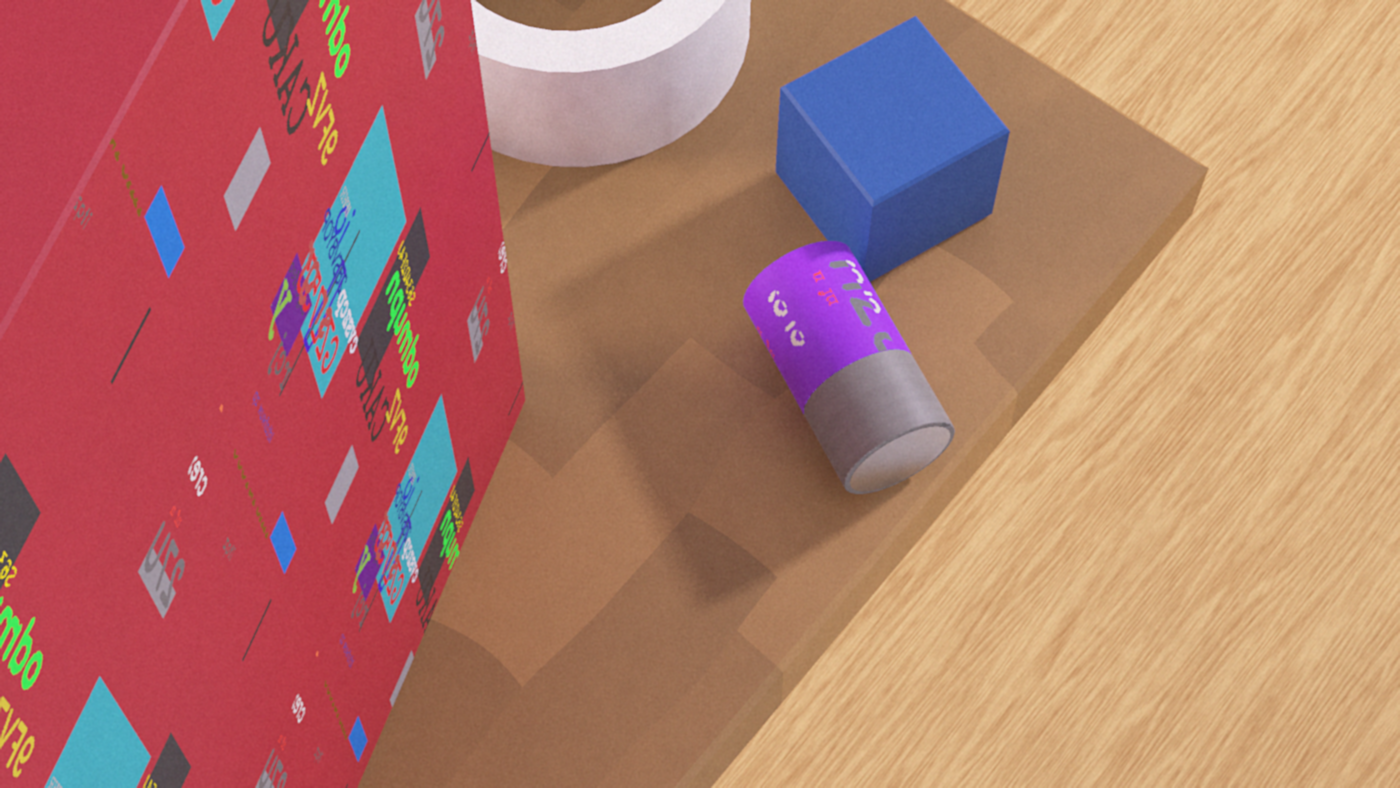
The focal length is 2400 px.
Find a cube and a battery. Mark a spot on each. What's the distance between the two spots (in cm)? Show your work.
Cube: at (890, 148), depth ≈ 64.4 cm
Battery: at (848, 367), depth ≈ 62.8 cm
Difference in the image plane ≈ 6.0 cm
Depth difference = 64.4 - 62.8 = 1.6 cm
Total distance = √(difference in the image plane² + depth difference²) = √(6.0² + 1.6²) = 6.2 cm
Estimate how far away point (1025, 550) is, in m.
1.504
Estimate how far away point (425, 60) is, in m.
0.477
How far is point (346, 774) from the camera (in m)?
0.593
